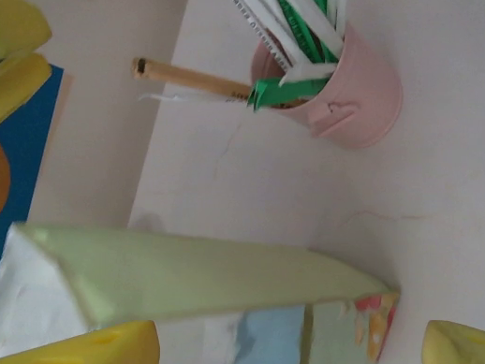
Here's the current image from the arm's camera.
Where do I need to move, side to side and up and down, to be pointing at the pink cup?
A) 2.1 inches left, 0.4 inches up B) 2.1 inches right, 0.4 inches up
B) 2.1 inches right, 0.4 inches up
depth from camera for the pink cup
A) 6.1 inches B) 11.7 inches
B) 11.7 inches
